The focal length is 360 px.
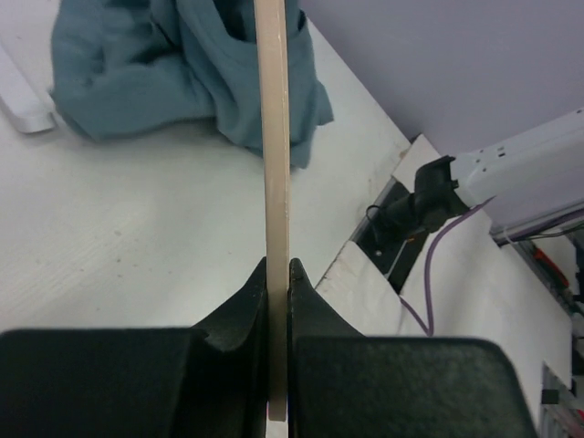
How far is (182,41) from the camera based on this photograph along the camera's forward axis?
39.0 centimetres

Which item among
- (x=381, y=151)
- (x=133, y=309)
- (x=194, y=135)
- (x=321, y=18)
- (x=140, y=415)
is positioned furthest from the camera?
(x=321, y=18)

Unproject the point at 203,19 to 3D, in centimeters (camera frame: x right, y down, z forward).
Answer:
(-9.7, -20.8, 36.2)

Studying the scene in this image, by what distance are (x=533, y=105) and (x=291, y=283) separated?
0.751 meters

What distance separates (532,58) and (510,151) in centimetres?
31.6

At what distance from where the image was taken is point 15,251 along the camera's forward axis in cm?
31.4

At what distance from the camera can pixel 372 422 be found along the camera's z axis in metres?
0.029

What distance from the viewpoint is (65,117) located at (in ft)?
1.160

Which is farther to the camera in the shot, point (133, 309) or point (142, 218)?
point (142, 218)

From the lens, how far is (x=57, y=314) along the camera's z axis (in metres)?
0.314

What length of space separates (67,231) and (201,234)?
135mm

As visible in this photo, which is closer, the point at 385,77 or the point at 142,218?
the point at 142,218

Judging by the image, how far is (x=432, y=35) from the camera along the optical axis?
68.6 centimetres

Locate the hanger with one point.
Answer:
[274,182]

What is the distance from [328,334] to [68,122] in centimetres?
39.5

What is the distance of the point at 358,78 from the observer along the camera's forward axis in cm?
80.4

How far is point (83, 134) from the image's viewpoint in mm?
382

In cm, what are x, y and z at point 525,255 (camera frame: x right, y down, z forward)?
(56.8, 8.3, 88.1)
